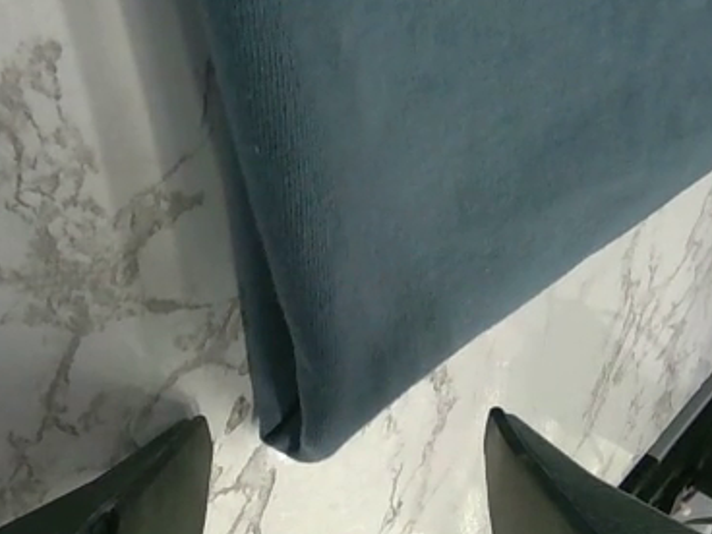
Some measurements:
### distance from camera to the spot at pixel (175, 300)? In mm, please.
approx. 132 mm

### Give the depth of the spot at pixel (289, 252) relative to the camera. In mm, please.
approx. 123 mm

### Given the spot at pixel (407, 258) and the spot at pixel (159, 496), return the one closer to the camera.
the spot at pixel (159, 496)

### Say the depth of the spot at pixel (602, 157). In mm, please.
approx. 176 mm

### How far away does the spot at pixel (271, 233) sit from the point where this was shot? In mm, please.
approx. 120 mm

